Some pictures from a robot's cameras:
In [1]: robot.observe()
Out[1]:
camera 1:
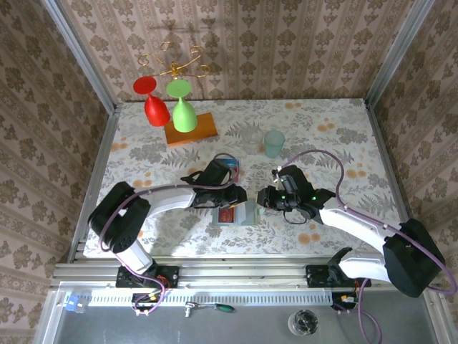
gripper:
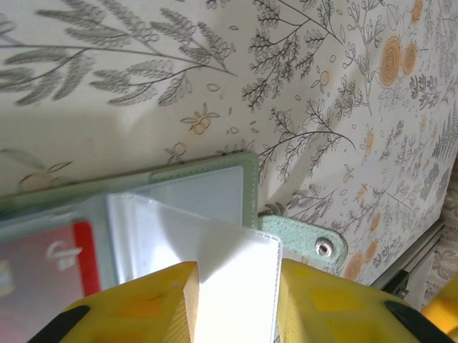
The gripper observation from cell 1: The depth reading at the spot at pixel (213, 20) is 0.113 meters.
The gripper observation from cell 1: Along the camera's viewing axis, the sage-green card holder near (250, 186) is 0.143 meters out.
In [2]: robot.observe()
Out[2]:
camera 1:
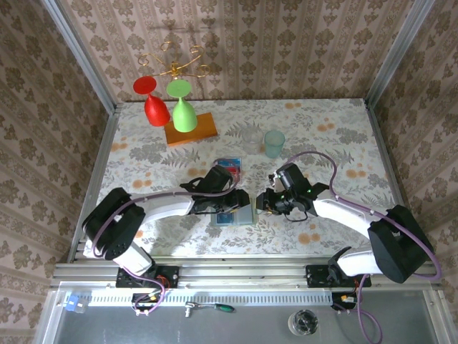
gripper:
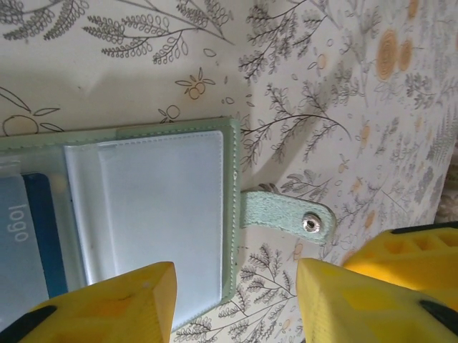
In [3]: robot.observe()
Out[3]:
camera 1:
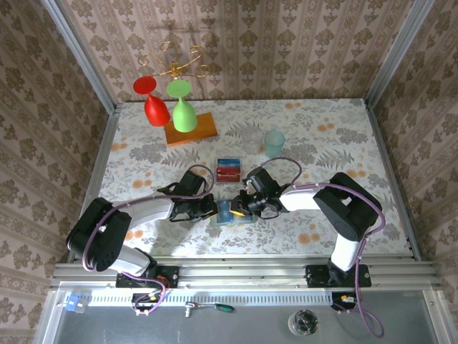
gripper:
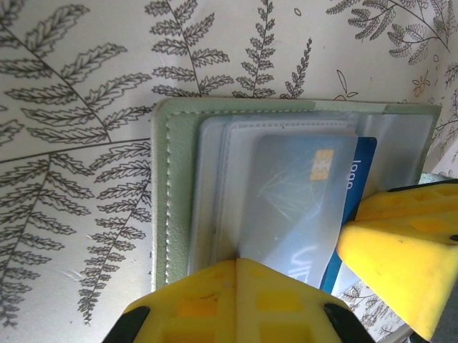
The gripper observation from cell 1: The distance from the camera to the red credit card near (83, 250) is 0.092 meters.
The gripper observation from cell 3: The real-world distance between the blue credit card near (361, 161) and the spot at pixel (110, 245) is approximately 0.098 meters.
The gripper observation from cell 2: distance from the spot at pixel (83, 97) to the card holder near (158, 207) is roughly 0.048 meters
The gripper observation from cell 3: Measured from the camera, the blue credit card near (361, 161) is 0.115 meters away.
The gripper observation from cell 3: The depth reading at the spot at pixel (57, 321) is 0.075 meters.
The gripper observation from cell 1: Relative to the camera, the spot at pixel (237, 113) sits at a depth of 0.134 meters.
